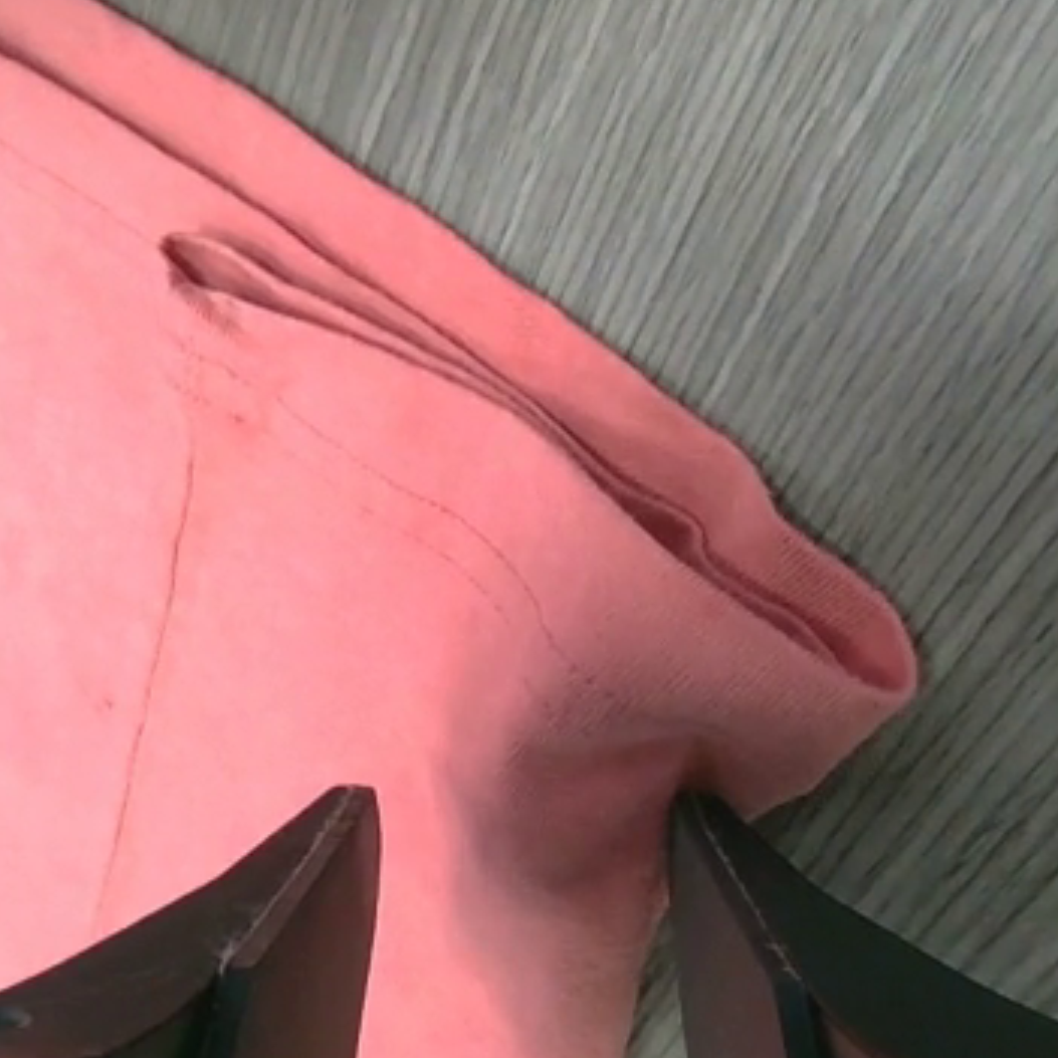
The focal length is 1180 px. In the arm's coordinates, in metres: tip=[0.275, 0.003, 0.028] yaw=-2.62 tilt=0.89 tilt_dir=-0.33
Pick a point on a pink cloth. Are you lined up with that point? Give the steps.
Pink cloth: pixel (110, 489)
Where the gripper would land, going straight down: (555, 812)
Gap right in the image ≈ -0.107 m
Gap up in the image ≈ 0.036 m
Image right, in the arm's axes = (cos(yaw), sin(yaw)) = (cos(-2.62), sin(-2.62)) = (-0.867, -0.498)
Image up, in the arm's axes = (-sin(yaw), cos(yaw)) = (0.498, -0.867)
Move = gap right × image right + gap up × image up = -0.107 × (-0.867, -0.498) + 0.036 × (0.498, -0.867) = (0.111, 0.022) m
Goal = tip + move = (0.275, 0.003) + (0.111, 0.022) = (0.386, 0.025) m
Distance to move = √(0.111² + 0.022²) = 0.113 m
Lined up (within 0.02 m)? 0.113 ≥ 0.02, so no
